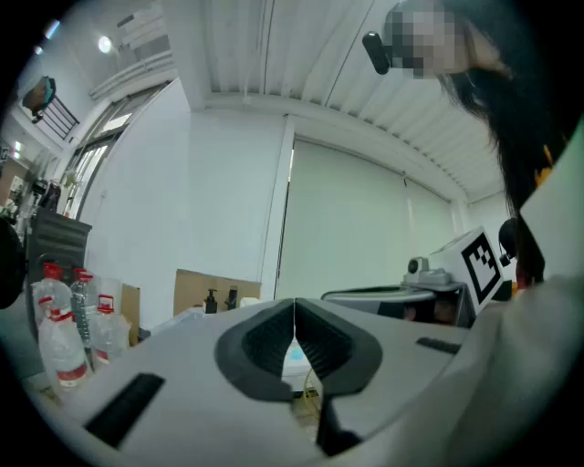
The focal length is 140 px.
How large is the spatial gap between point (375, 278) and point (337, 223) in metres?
0.707

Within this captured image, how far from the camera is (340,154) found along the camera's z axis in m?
1.503

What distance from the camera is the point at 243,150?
3.536 feet

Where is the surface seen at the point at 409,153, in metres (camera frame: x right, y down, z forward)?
(1.671, -1.124, 1.466)

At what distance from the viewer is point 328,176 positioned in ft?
4.544

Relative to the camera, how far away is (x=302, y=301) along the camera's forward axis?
10.1cm

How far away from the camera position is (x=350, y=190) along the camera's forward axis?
55.43 inches

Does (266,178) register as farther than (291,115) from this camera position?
No

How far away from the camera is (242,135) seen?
1117mm

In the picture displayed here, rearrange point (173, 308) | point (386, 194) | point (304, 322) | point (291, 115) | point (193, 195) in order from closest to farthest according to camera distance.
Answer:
point (304, 322) → point (173, 308) → point (193, 195) → point (291, 115) → point (386, 194)

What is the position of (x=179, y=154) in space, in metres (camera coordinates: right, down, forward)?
(-1.052, -0.715, 0.957)

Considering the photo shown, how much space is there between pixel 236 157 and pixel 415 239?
231.8cm

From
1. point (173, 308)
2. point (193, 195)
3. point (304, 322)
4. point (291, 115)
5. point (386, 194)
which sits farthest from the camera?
point (386, 194)

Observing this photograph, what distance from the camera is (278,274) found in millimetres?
1062

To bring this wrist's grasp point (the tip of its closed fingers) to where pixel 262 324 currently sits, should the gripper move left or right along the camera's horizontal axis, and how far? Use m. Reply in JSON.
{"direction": "left", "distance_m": 0.025}

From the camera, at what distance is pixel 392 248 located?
1.380 metres

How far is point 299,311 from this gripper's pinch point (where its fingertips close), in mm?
15

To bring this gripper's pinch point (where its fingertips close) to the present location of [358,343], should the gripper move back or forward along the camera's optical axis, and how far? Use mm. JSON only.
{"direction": "back", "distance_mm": 64}

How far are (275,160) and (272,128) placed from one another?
0.446 metres

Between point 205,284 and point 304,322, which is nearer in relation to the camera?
point 304,322

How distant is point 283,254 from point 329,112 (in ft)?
5.442

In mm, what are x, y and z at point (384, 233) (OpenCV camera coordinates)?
(1037, 27, 1391)

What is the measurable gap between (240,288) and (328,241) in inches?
32.69

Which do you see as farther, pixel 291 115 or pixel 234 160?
pixel 291 115

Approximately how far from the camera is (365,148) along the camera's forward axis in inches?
58.23

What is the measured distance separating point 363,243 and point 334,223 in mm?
380

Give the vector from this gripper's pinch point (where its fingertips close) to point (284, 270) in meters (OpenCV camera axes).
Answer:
(-0.079, 0.261, 0.971)
